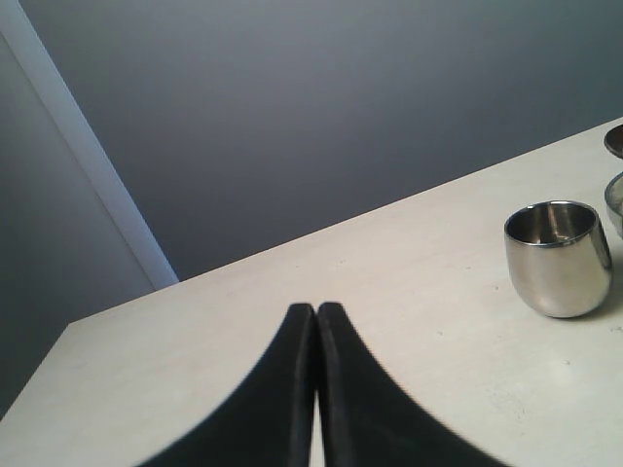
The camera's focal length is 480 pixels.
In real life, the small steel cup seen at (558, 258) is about 0.104 m long.
